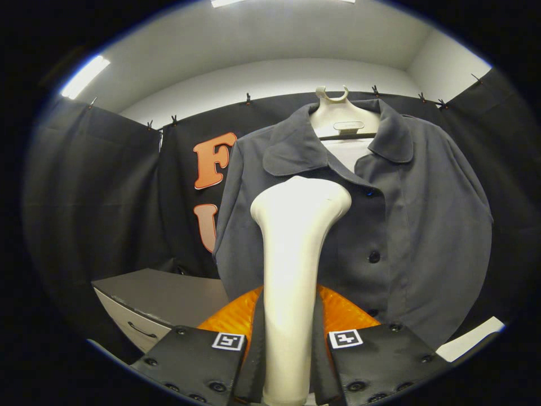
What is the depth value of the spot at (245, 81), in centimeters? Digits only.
135.7
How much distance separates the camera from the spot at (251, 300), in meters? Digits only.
0.109
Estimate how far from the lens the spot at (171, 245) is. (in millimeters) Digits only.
1049
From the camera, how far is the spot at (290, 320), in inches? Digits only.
3.4
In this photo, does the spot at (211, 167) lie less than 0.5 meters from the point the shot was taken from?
no
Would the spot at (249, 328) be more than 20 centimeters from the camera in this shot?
no
